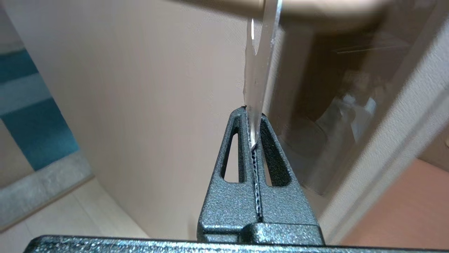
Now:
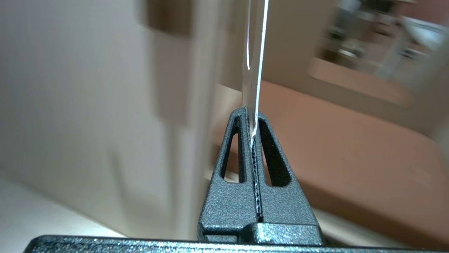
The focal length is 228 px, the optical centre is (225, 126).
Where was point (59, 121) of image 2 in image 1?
[146, 178]
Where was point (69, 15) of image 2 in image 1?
[171, 109]
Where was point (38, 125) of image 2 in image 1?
[128, 171]
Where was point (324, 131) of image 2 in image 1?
out of view
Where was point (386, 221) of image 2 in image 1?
out of view
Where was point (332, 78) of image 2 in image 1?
out of view
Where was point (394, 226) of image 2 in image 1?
out of view
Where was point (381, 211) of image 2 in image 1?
out of view
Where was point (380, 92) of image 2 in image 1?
out of view
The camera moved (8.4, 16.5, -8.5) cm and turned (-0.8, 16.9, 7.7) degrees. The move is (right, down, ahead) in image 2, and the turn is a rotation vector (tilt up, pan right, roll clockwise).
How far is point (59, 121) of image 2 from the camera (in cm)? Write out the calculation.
Same point in image 1: (146, 178)
Lens distortion: small
Without the rotation = (146, 178) rotated by (0.8, -16.9, -7.7) degrees = (69, 199)
Disparity in y = 199 - 121 = 78 px
Pixels from centre = 199 - 126 = 73 px
Depth = (focal length × move down - pixels from centre × move ahead) / disparity = (228 × 16.5 - 73 × (-8.5)) / 78 = (3762 - (-620.5)) / 78 = 4382.5 / 78 = 56.2 cm
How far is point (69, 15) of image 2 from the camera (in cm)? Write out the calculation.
Same point in image 1: (171, 109)
Lens distortion: small
Without the rotation = (171, 109) rotated by (0.8, -16.9, -7.7) degrees = (90, 117)
Disparity in y = 117 - 15 = 102 px
Pixels from centre = 117 - 126 = -9 px
Depth = (focal length × move down - pixels from centre × move ahead) / disparity = (228 × 16.5 - (-9) × (-8.5)) / 102 = (3762 - 76.5) / 102 = 3685.5 / 102 = 36.1 cm
